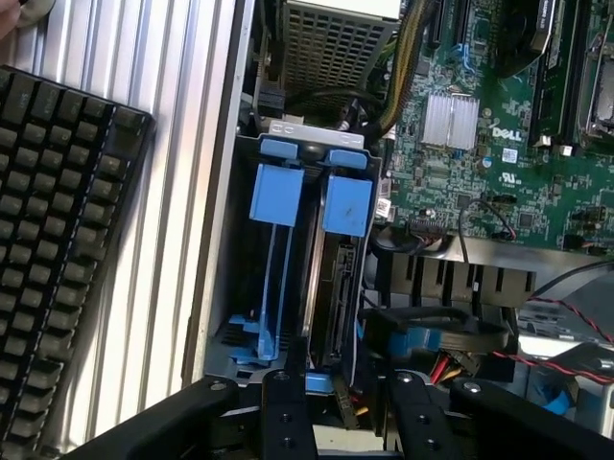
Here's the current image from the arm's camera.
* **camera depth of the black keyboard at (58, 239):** 29.3 cm.
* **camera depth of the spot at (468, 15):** 31.6 cm.
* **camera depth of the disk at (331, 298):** 18.3 cm.
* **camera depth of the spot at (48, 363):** 29.4 cm.
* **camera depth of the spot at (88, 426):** 32.3 cm.
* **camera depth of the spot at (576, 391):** 20.1 cm.
